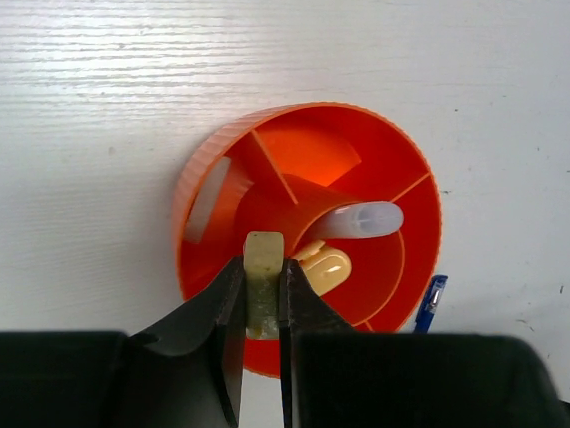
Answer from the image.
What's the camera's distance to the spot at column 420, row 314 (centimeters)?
It's roughly 36.0 centimeters from the lens.

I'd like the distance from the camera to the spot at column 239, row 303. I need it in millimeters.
Around 110 millimeters.

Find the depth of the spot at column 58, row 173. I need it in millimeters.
That's 235 millimeters.

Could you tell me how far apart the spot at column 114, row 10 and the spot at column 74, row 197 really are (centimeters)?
They're about 11.4 centimeters apart.

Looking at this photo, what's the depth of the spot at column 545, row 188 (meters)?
About 0.385 meters.

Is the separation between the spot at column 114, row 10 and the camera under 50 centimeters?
yes

